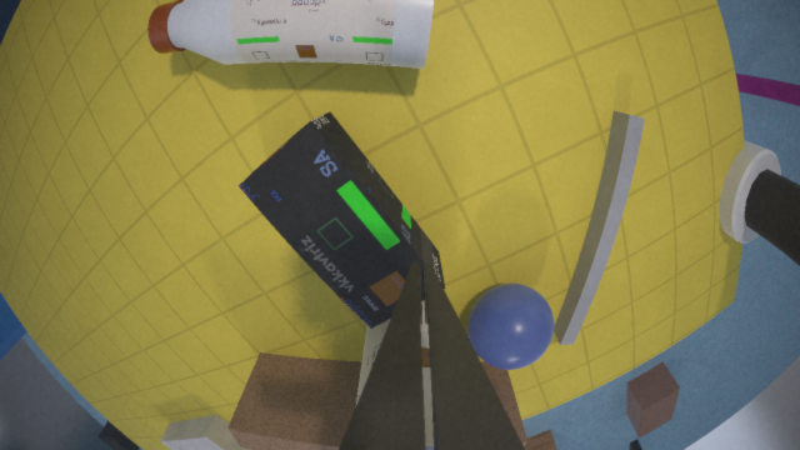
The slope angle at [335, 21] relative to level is 20°.
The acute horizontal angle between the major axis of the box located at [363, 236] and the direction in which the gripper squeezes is 55°.
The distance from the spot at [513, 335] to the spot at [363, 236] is 103mm.
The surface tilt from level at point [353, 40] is 40°.
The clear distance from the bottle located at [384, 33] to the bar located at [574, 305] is 124mm.
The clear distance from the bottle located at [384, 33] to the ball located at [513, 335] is 137mm.
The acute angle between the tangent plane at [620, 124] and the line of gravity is 0°.
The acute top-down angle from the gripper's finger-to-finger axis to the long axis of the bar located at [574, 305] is 86°.
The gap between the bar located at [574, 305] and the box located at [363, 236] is 104mm.
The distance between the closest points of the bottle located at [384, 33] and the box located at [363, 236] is 27mm.
